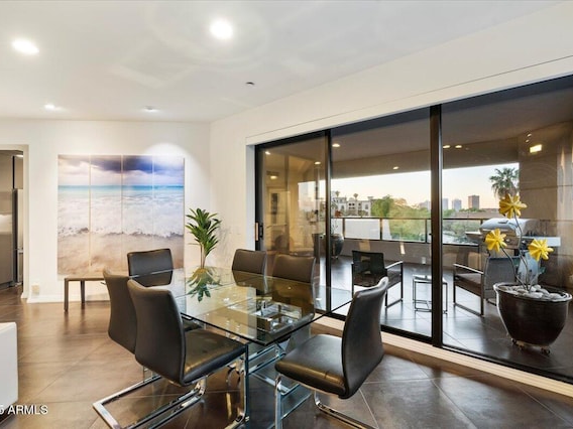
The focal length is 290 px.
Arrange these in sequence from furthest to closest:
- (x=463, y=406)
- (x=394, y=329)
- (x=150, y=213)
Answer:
(x=150, y=213), (x=394, y=329), (x=463, y=406)

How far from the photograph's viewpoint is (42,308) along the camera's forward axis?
14.6 feet

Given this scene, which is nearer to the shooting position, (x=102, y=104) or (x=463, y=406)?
(x=463, y=406)

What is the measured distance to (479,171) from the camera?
2656 millimetres

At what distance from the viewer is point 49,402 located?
2.22 m

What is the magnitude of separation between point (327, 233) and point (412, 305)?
1.34 metres

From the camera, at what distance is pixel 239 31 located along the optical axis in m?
2.48

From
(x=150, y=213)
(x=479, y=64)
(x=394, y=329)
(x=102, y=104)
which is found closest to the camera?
(x=479, y=64)

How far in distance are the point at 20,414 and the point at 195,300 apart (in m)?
1.33

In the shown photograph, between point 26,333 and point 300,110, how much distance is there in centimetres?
424

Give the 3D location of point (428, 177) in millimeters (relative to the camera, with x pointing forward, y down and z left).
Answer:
(2941, -382, -1479)

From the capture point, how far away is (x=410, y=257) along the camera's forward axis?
3.29 metres

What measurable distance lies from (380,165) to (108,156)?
437 cm

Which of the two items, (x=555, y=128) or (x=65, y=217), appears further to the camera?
(x=65, y=217)

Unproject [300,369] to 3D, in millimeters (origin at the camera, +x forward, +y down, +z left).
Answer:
(1675, 901, -83)

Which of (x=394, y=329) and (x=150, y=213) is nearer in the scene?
(x=394, y=329)

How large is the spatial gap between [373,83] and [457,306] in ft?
8.30

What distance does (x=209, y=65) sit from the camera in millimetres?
3084

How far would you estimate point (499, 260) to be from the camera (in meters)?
2.65

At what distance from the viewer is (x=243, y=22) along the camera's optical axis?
2364 mm

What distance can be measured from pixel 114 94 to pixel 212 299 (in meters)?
3.08

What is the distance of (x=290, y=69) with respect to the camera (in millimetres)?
3161

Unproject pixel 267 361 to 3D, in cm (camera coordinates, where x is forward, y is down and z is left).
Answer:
(267, 136, 17)
